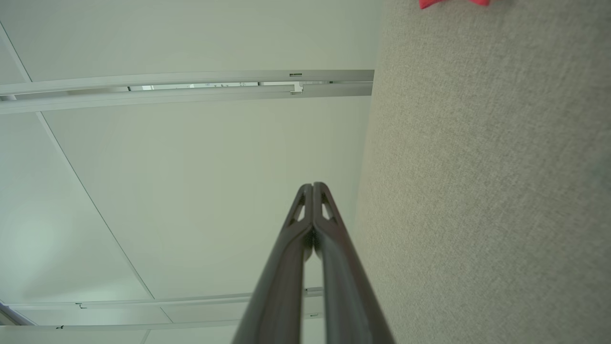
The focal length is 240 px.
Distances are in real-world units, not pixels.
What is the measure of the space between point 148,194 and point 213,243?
1.031 feet

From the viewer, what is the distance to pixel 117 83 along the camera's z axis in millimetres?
624

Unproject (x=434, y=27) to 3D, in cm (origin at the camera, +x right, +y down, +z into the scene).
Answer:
(11.1, -12.5, 20.0)

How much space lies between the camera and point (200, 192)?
2.737 feet

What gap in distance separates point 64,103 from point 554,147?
973 mm

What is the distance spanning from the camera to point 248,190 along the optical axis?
851 mm

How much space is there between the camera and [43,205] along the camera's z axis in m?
0.786

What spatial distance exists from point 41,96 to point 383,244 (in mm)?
948

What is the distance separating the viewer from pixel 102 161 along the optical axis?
732 mm

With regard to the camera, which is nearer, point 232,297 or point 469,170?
point 469,170

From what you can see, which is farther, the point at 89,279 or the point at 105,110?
the point at 89,279

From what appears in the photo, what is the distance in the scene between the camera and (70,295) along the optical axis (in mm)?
1050

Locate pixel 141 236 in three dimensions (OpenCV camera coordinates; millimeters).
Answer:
(-637, 249, 903)

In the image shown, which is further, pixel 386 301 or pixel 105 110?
pixel 105 110

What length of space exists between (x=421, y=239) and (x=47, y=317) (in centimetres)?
185.1

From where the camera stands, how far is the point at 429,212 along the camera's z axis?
218 mm

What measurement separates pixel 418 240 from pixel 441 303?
5.7cm

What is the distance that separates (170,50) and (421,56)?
2.118ft

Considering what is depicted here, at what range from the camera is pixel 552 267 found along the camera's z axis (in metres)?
0.116

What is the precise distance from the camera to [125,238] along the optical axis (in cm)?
89.9

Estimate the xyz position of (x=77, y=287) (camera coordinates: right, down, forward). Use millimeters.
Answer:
(-1035, 525, 1023)

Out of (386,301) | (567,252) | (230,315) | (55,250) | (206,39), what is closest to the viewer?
(567,252)

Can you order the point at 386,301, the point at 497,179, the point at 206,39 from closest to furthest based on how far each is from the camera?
the point at 497,179 → the point at 386,301 → the point at 206,39
